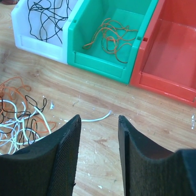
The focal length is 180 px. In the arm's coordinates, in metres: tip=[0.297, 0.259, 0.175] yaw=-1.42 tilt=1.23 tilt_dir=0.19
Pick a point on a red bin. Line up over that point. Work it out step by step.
Red bin: pixel (180, 45)
Spot straight below the gripper: (114, 141)
Gap right in the picture ≈ 0.132 m
Gap up in the picture ≈ 0.180 m
Picture right, in the arm's axes = (cos(yaw), sin(yaw)) = (cos(-1.42), sin(-1.42)) = (0.150, -0.989)
Picture up, in the arm's axes = (-sin(yaw), cos(yaw)) = (0.989, 0.150)
Move = gap right * picture right + gap up * picture up = 0.132 * (0.150, -0.989) + 0.180 * (0.989, 0.150) = (0.198, -0.104) m
New position = tip + move = (0.297, 0.259) + (0.198, -0.104) = (0.495, 0.155) m
Length of the move = sqrt(0.198^2 + (-0.104)^2) = 0.224 m
Lined up before the move (within 0.02 m)? 0.224 >= 0.02, so no
